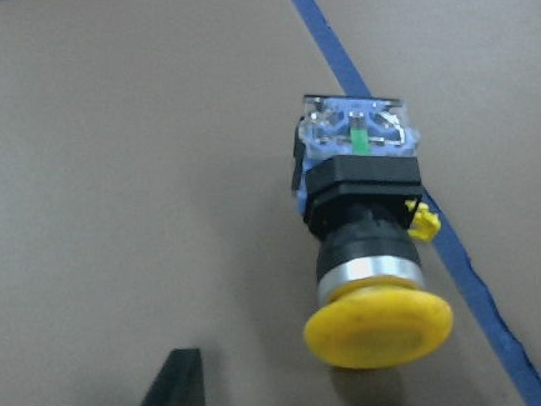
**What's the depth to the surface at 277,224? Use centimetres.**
20 centimetres

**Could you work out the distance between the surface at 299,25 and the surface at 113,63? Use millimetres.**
79 millimetres

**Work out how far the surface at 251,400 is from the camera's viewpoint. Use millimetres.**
166 millimetres

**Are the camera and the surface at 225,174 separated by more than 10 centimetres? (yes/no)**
yes

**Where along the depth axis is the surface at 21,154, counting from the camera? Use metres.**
0.21 metres

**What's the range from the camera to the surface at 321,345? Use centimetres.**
15 centimetres

